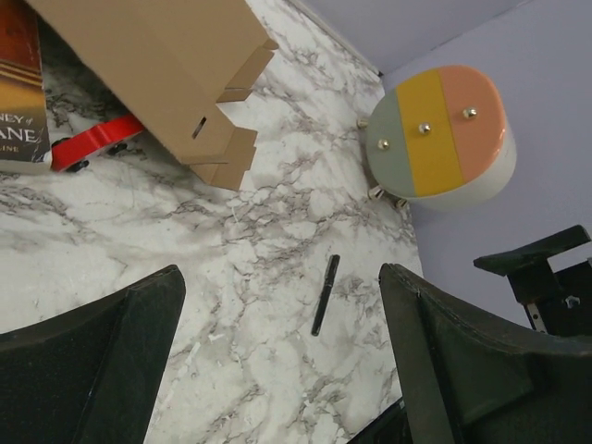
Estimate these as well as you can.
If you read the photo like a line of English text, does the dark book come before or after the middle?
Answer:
before
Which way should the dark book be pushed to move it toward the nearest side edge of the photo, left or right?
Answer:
left
